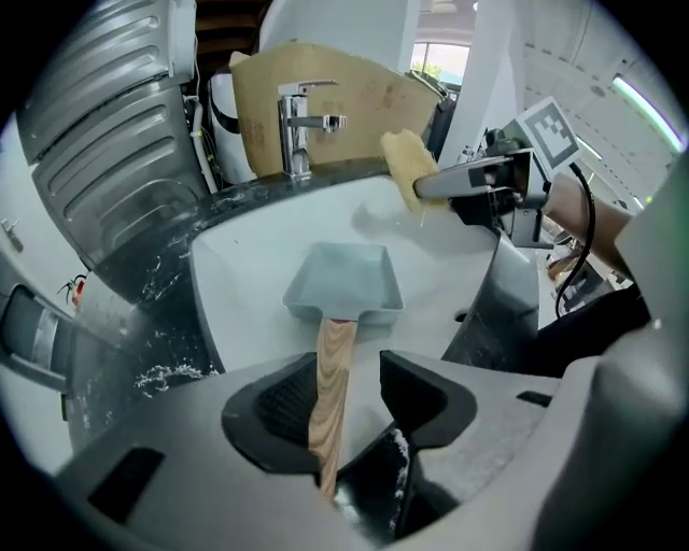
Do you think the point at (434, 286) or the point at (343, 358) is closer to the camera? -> That would be the point at (343, 358).
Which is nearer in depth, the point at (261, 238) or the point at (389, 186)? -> Going with the point at (261, 238).
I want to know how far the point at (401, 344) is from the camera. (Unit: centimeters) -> Approximately 19.7 centimeters.
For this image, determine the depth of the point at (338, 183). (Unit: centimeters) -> About 30.4 centimeters from the camera.
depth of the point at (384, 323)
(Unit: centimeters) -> Approximately 21.6 centimeters.
